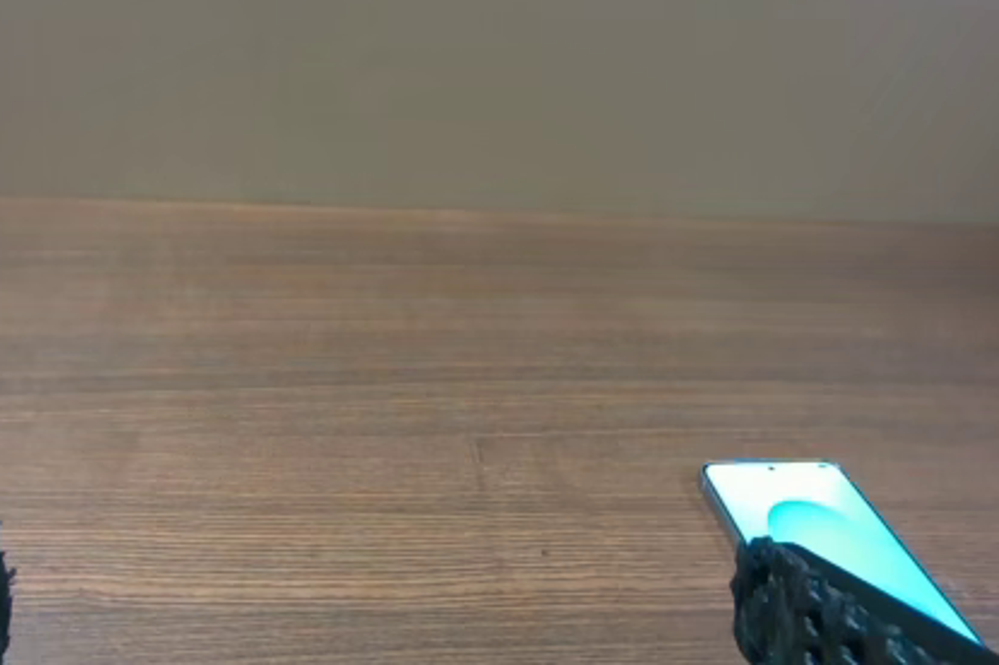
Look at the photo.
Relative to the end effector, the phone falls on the right.
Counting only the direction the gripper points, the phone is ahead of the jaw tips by 0.205 metres.
